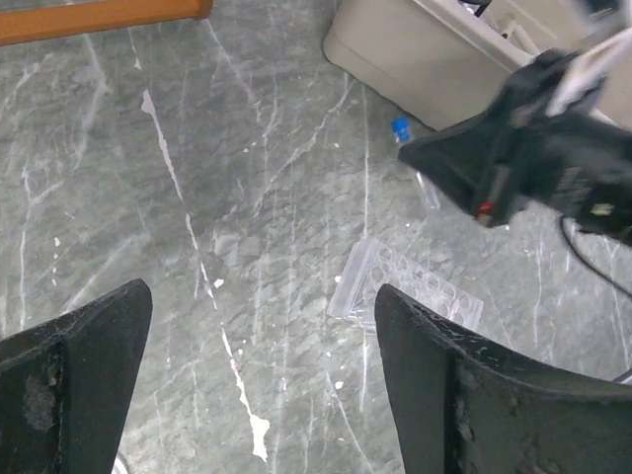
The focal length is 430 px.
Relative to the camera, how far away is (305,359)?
37.6cm

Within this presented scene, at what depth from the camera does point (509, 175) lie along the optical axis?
0.266 m

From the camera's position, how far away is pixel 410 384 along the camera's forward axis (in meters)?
0.112

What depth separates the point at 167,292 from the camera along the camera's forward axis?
336 millimetres

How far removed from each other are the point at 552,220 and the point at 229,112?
0.400 m

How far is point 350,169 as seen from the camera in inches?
16.77

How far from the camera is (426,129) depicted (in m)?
0.473

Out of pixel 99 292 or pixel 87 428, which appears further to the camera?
pixel 99 292

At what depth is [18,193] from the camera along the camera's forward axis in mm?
302

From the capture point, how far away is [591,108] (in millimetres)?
254

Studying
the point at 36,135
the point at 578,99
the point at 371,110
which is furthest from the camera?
the point at 371,110

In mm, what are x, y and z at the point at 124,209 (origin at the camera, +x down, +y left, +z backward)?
(-22, 155, -332)

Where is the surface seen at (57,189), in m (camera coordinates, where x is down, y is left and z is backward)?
(-0.037, 0.201, -0.314)

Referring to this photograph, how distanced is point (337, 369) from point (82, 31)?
36.3 centimetres

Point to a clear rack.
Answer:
(409, 287)

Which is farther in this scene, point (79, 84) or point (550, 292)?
point (550, 292)

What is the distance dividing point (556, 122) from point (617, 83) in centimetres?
26.1

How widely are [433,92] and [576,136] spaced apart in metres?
0.189
